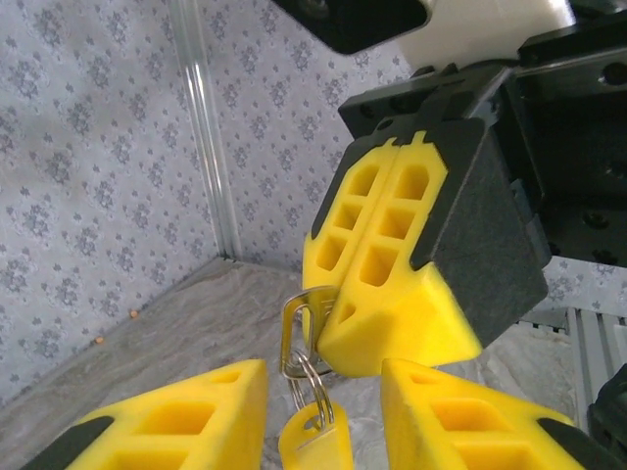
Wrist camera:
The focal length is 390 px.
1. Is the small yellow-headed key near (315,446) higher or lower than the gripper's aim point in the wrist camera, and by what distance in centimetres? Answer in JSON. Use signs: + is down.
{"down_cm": 2.2}
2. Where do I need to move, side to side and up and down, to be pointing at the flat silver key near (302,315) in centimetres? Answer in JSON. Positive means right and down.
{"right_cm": -0.6, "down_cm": -0.5}
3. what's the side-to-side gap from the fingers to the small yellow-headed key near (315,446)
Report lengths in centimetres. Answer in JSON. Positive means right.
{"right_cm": -0.2}
